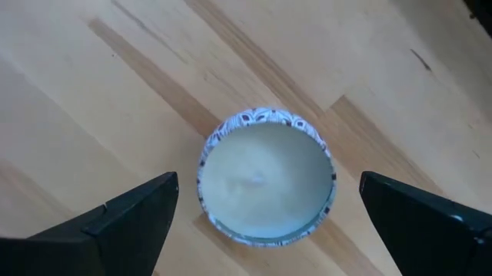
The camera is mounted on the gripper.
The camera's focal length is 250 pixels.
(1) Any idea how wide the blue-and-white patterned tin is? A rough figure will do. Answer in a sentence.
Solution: In reality, the blue-and-white patterned tin is 59 millimetres wide.
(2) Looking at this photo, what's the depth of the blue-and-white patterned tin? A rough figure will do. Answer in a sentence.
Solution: From the viewpoint of this photo, the blue-and-white patterned tin is 114 millimetres away.
